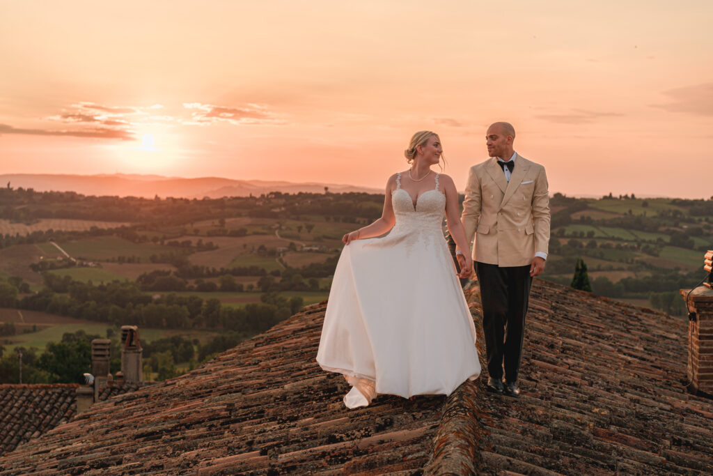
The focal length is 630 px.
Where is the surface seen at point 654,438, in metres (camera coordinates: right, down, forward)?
(2.44, 1.64, 5.16)

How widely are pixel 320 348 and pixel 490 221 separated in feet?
5.65

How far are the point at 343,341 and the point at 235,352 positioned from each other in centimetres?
573

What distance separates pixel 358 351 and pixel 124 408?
537 cm

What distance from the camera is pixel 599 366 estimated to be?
7590mm

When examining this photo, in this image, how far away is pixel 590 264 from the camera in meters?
75.8

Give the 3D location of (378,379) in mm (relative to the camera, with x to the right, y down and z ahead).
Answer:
(162, 1044, 4656)

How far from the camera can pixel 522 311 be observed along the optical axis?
5.09 metres

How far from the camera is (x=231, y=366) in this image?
9.09m

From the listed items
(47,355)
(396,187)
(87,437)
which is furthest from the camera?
(47,355)

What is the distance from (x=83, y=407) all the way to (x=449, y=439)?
79.5 ft

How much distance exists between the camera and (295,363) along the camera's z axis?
7.70m

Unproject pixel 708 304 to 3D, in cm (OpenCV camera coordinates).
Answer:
(414, 79, 742)

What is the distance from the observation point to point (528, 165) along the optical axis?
5086 mm

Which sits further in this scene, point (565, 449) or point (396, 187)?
point (396, 187)

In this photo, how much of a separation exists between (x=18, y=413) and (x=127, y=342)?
19.9ft

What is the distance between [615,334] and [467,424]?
7.09m

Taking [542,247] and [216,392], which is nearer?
[542,247]

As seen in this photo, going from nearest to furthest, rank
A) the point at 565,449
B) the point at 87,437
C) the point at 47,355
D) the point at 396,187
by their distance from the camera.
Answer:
the point at 565,449
the point at 396,187
the point at 87,437
the point at 47,355

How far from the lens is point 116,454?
6219 mm

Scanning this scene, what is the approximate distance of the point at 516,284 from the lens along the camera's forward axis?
5.09m

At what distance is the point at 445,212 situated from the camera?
509 cm

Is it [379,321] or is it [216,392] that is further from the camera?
[216,392]
